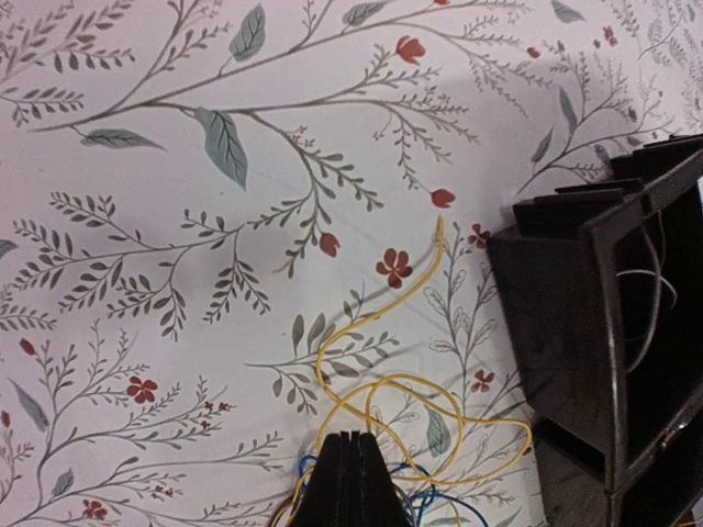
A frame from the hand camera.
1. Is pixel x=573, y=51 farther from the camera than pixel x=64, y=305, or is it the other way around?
pixel x=573, y=51
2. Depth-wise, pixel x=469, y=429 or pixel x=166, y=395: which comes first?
pixel x=166, y=395
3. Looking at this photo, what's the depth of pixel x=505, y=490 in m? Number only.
0.192
